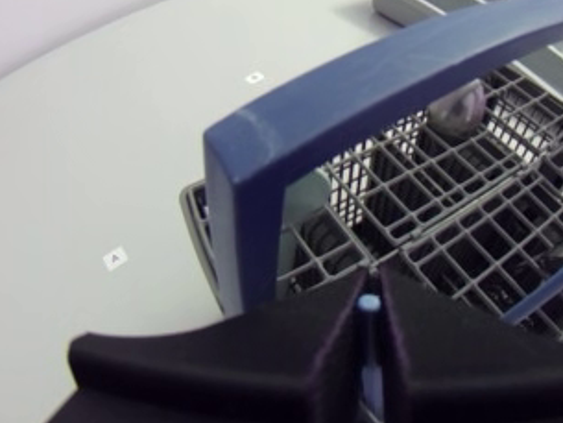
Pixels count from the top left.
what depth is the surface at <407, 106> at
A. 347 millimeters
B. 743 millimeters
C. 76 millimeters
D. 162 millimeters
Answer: C
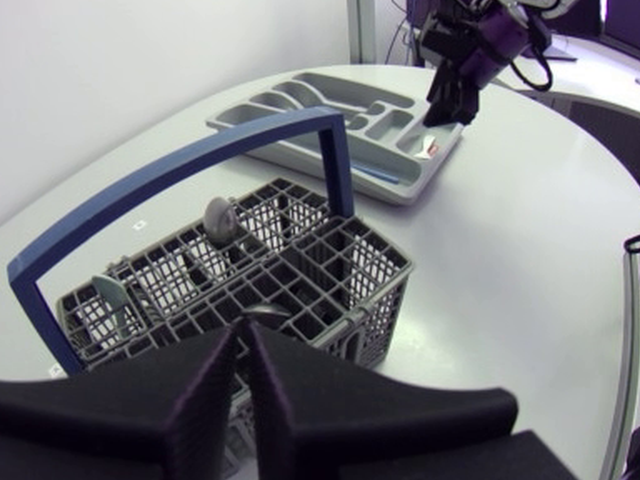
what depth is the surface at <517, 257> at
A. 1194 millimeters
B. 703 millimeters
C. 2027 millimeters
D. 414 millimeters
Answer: D
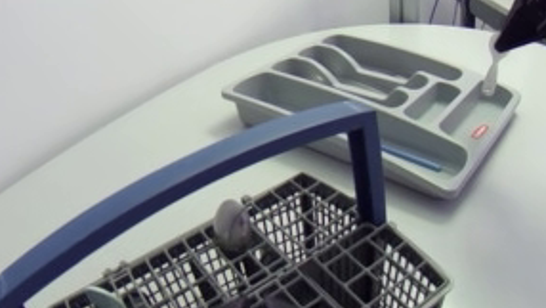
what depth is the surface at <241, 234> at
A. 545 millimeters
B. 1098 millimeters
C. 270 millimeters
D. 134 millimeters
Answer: C
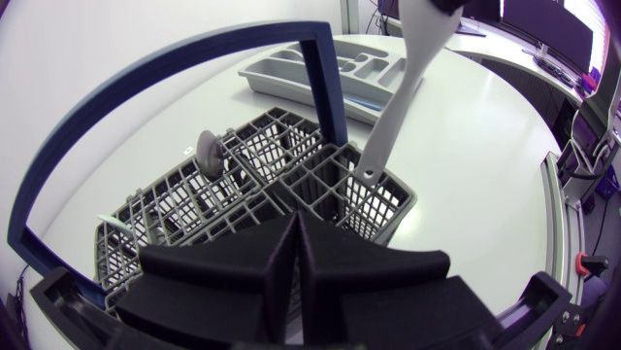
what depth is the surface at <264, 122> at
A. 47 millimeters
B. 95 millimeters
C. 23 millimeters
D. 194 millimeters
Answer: D
